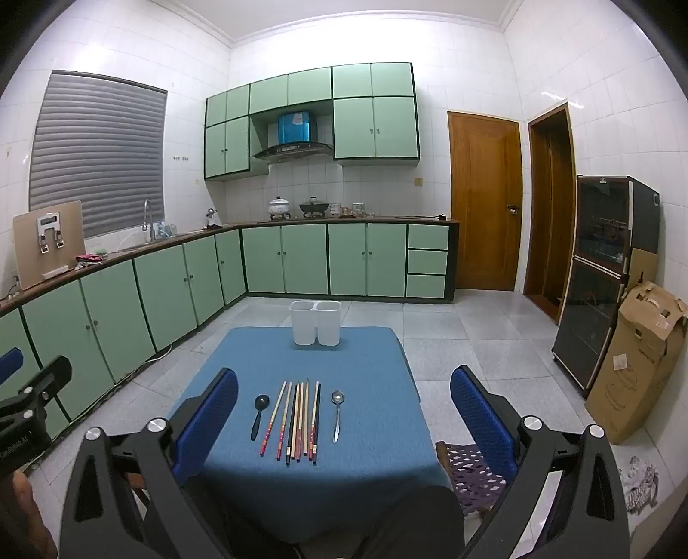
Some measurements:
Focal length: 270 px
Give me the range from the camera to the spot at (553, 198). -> 83 in
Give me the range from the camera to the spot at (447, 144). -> 94 in
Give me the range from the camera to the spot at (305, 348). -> 31 in
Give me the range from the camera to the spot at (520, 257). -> 102 in
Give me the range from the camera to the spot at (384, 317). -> 87 in
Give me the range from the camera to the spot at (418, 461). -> 16 in
